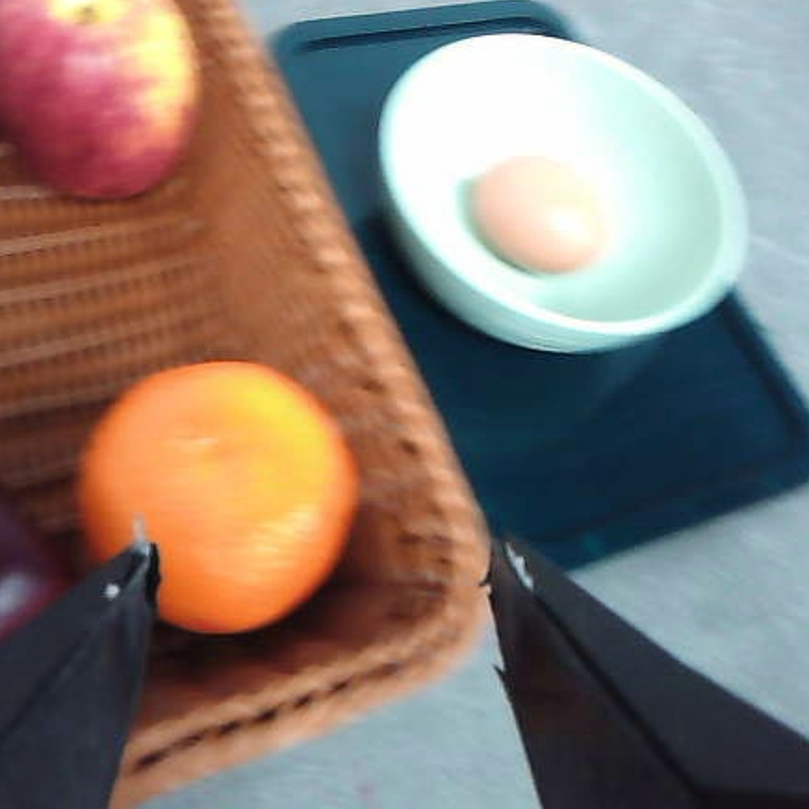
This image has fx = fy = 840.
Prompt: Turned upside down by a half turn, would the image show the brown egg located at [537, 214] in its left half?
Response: yes

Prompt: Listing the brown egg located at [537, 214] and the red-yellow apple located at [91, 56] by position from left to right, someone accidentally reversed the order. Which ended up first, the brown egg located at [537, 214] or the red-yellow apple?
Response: the brown egg

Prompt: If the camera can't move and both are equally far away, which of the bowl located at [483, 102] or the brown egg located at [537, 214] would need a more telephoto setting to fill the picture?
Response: the brown egg

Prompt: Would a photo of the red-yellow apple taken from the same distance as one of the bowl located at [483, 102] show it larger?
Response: no

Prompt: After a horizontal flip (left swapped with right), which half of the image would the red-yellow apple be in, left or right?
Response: right

